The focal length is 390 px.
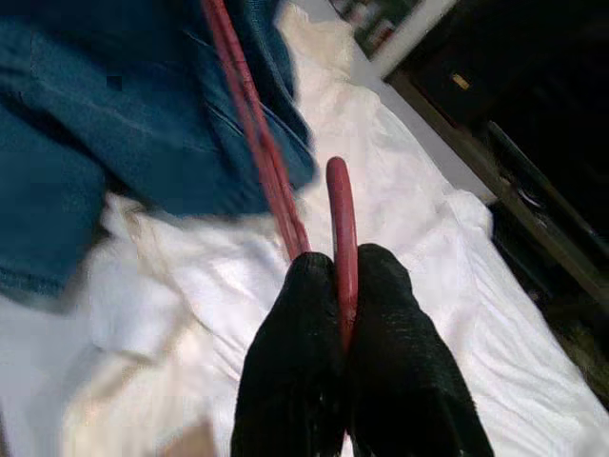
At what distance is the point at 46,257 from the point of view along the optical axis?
217mm

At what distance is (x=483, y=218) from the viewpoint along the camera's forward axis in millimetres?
736

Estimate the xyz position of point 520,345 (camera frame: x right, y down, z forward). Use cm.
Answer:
(32.0, 17.9, 56.5)

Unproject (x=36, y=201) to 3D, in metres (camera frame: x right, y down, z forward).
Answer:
(-0.153, -0.013, 0.217)

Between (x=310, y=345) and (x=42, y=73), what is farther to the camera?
(x=42, y=73)

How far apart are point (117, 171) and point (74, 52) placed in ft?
0.24

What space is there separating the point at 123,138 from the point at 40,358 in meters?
0.13

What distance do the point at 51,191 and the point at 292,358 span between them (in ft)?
0.73

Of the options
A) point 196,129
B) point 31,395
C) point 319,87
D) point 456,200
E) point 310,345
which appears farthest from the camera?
point 456,200

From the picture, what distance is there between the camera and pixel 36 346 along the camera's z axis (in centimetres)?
21.1

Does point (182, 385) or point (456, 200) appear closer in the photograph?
point (182, 385)

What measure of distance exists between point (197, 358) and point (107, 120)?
0.15 m

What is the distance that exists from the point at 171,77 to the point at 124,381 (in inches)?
7.24

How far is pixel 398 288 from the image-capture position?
73mm

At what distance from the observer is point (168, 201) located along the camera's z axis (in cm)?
26.1

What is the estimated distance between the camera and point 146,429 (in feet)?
0.68

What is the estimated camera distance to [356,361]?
0.211 feet

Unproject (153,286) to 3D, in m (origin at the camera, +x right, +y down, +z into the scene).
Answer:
(-0.094, 0.038, 0.237)

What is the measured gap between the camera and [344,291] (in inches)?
2.91

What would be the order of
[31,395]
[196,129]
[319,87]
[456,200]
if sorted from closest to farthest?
[31,395] → [196,129] → [319,87] → [456,200]

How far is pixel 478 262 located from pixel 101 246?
1.866 ft

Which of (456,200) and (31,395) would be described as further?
(456,200)

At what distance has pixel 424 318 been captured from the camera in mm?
67
